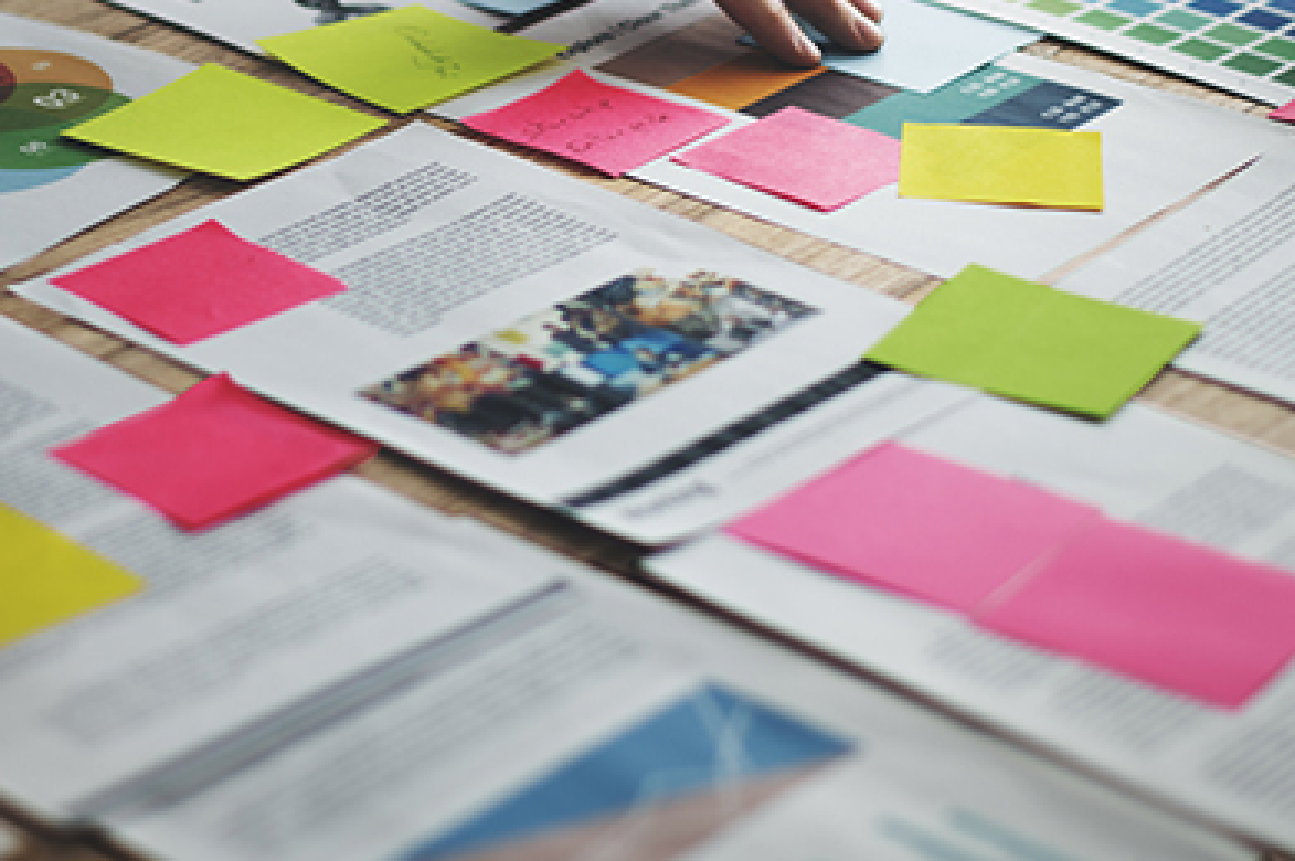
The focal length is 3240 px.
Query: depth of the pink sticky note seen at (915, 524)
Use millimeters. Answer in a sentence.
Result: The pink sticky note seen at (915, 524) appears at a camera distance of 954 millimeters.
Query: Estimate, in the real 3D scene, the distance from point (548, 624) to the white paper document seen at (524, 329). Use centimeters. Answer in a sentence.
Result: The real-world distance between point (548, 624) and the white paper document seen at (524, 329) is approximately 15.1 centimeters.
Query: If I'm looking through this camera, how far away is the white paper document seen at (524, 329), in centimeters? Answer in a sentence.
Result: The depth of the white paper document seen at (524, 329) is 104.7 centimeters.
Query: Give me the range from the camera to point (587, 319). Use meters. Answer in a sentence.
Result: The camera is separated from point (587, 319) by 1.053 meters.
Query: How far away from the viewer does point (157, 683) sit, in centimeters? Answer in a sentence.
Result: The z-distance from the camera to point (157, 683) is 89.0 centimeters.
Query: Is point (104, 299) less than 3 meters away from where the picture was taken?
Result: Yes.
